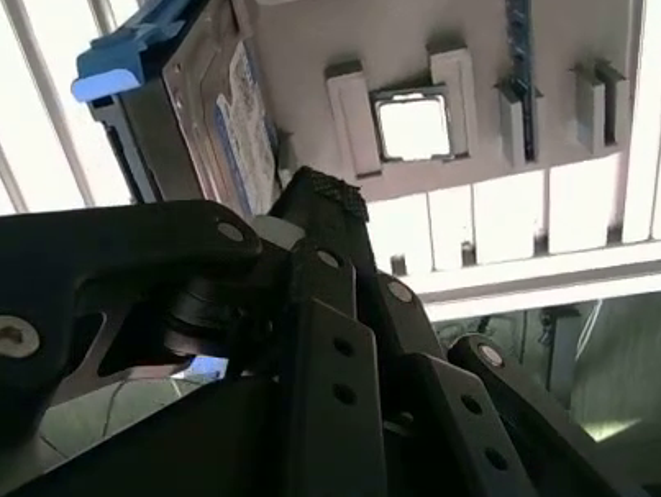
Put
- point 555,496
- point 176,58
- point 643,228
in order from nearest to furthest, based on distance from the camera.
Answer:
point 555,496
point 176,58
point 643,228

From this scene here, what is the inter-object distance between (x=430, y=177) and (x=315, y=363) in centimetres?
26.2

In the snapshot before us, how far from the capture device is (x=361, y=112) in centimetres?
30.9

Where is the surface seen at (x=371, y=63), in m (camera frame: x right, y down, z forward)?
(0.019, -0.086, 0.304)

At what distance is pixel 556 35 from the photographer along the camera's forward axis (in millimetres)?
302

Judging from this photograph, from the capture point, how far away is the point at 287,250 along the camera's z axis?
12.4cm

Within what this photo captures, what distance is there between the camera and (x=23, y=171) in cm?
33.6

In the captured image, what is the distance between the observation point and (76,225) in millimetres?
91

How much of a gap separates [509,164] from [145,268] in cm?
27.3

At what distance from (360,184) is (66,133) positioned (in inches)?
6.04

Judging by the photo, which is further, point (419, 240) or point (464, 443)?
point (419, 240)

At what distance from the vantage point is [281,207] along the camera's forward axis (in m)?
0.149

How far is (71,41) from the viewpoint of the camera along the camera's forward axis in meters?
0.301

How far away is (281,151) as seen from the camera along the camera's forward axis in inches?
12.53

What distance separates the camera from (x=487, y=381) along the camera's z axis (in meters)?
0.115

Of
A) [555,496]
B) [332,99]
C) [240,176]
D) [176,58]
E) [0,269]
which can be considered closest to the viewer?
[0,269]

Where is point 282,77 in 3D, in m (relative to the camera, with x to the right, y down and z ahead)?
(-0.023, -0.080, 0.305)

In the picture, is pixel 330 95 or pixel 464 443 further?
pixel 330 95

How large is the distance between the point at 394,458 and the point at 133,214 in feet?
0.174

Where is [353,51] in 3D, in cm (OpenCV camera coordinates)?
(1.0, -9.0, 30.1)

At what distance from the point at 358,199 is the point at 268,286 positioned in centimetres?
5.6

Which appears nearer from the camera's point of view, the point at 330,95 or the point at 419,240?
the point at 330,95
